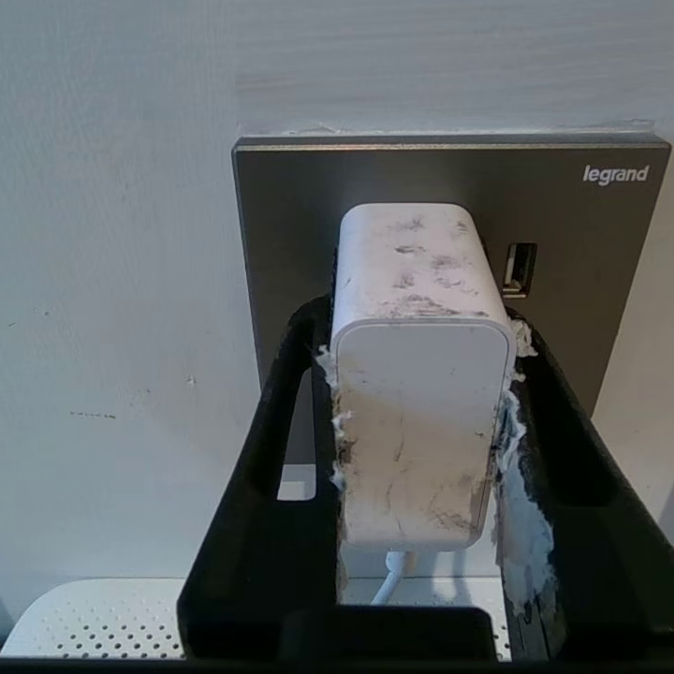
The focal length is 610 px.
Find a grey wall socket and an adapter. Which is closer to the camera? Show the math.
Grey wall socket: pixel (449, 179), depth ≈ 12.7 cm
Adapter: pixel (423, 413), depth ≈ 10.2 cm
Compare the depths: 10.2 < 12.7
Answer: adapter
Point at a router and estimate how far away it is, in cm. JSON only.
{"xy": [111, 617], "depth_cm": 20.7}
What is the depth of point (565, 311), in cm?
14.7
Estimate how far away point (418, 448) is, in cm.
10.4
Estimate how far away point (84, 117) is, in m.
0.13
